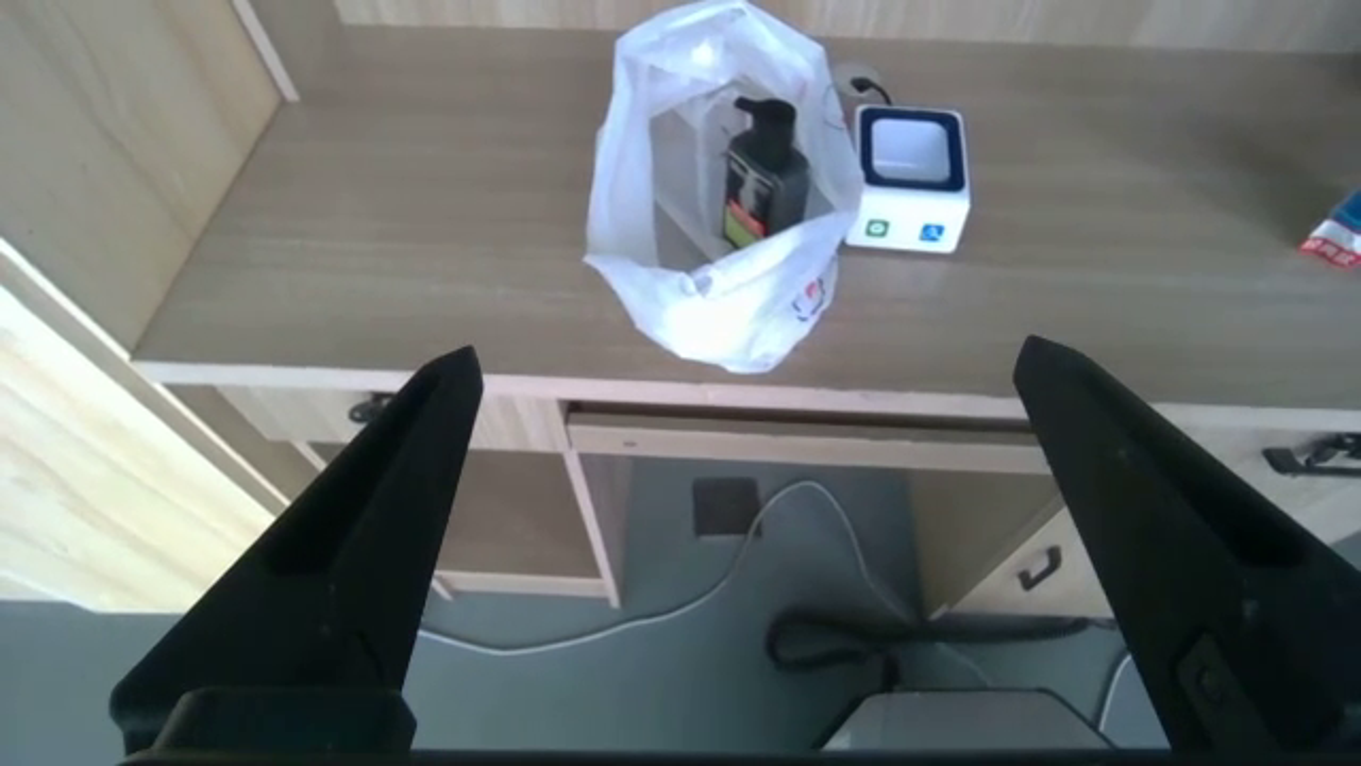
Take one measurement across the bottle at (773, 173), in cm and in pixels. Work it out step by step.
True span ≈ 6.1 cm
Edges: (728, 171), (807, 176)
Span in the image = √((807 - 728)² + (176 - 171)²) = 79 px
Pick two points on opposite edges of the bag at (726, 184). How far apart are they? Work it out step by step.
True span ≈ 19.7 cm
Edges: (596, 158), (856, 210)
Span in the image = √((856 - 596)² + (210 - 158)²) = 265 px
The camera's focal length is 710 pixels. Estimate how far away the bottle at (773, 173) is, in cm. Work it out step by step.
Distance = focal length × true span / span in the image = 710 × 6.1 / 79 = 54.8 cm
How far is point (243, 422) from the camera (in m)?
0.659
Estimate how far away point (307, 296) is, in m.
0.563
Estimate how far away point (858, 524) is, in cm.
120.0
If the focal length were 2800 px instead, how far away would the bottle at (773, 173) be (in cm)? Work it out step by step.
Distance = focal length × true span / span in the image = 2800 × 6.1 / 79 = 216.2 cm
